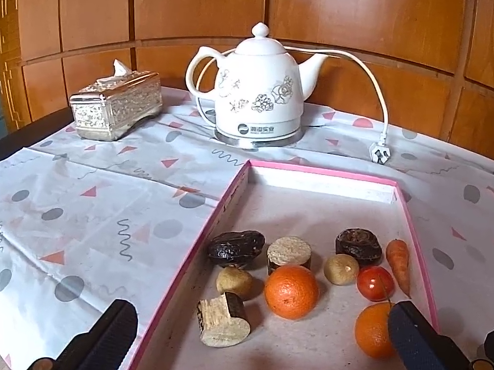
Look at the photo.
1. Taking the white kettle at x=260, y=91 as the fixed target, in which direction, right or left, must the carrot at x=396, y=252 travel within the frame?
left
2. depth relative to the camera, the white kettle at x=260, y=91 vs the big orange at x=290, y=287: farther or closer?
farther
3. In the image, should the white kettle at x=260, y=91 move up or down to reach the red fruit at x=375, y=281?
down
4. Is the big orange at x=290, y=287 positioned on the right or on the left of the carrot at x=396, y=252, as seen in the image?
left
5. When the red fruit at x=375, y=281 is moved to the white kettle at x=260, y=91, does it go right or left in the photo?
left
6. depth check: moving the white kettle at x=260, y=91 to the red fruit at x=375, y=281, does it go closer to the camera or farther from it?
closer
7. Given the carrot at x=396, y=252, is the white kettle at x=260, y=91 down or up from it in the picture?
up
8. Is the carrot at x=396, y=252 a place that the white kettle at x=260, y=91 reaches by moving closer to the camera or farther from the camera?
closer
